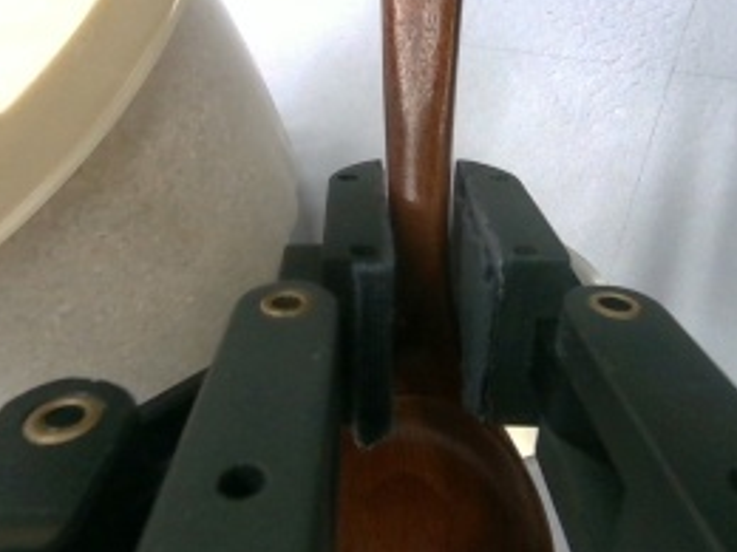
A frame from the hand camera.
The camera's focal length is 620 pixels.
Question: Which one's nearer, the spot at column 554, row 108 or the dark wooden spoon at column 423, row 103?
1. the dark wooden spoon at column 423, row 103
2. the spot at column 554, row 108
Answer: 1

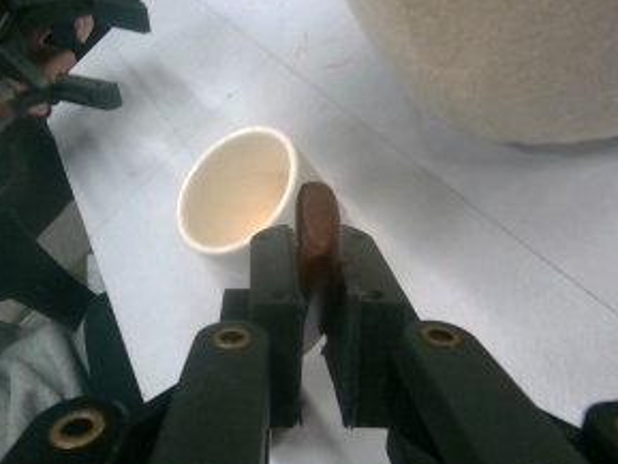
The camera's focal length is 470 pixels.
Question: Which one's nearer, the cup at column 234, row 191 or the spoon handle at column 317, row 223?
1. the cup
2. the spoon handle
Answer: 2

